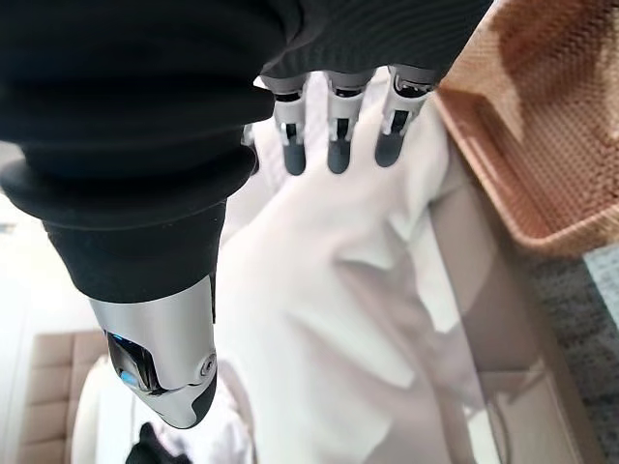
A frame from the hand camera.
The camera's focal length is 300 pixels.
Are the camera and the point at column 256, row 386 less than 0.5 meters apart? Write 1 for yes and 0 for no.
1
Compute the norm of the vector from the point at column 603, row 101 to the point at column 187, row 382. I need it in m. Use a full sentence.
The 3D distance between the point at column 603, row 101 and the point at column 187, row 382 comes to 0.492 meters.
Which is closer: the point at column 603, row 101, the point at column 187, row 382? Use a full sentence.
Of the two, the point at column 603, row 101 and the point at column 187, row 382, the one nearest the camera is the point at column 187, row 382.
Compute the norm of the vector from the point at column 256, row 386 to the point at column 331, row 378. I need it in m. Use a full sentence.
As the crow flies, the point at column 256, row 386 to the point at column 331, row 378 is 0.084 meters.
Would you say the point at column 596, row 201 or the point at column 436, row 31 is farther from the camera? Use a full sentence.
When the point at column 596, row 201 and the point at column 436, row 31 are compared by camera distance, the farther is the point at column 596, row 201.
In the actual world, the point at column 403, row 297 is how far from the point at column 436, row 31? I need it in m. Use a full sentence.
Measured point to point, the point at column 403, row 297 and the point at column 436, row 31 are 0.330 meters apart.
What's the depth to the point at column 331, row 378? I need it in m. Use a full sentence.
The photo places the point at column 331, row 378 at a depth of 0.316 meters.
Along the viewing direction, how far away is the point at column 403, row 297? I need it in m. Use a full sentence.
The point at column 403, row 297 sits 0.371 meters from the camera.
